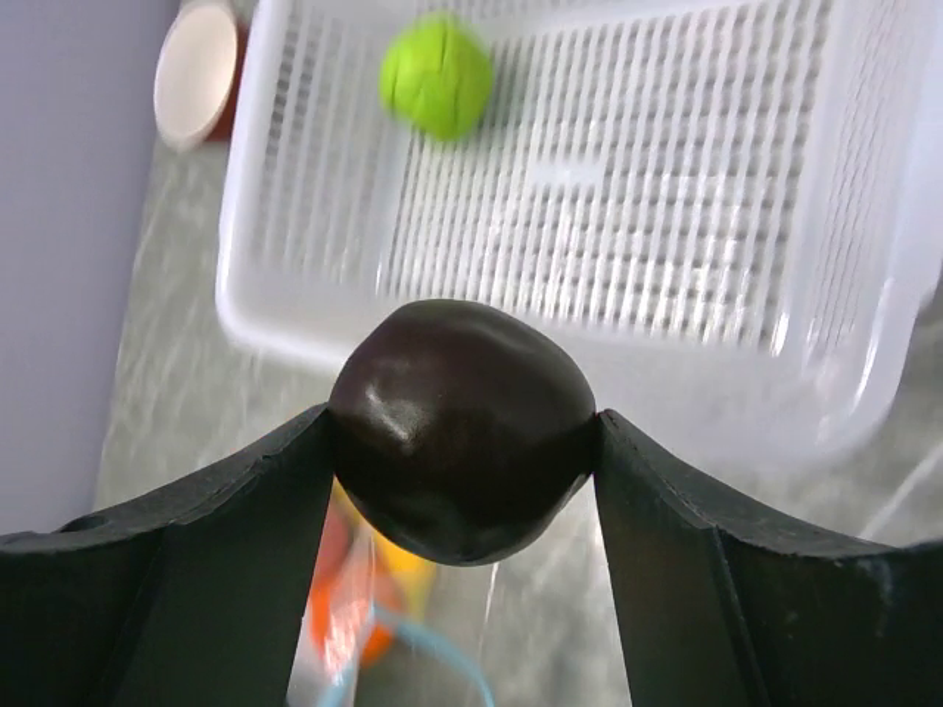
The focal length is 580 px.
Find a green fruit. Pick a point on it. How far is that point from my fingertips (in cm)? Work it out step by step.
Where the fingertips would meet: at (462, 422), depth ≈ 14.9 cm
Green fruit: at (436, 77), depth ≈ 32.7 cm
Ahead = object depth - fingertip depth = 32.7 - 14.9 = 17.8 cm
Right of the fingertips ≈ -2.1 cm
Down from the fingertips ≈ -17.3 cm
Straight-line distance = sqrt(ahead^2 + right^2 + down^2) = sqrt(17.8^2 + (-2.1)^2 + (-17.3)^2) = 24.9 cm
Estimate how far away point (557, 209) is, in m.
0.346
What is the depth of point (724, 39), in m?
0.300
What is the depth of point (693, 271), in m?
0.301
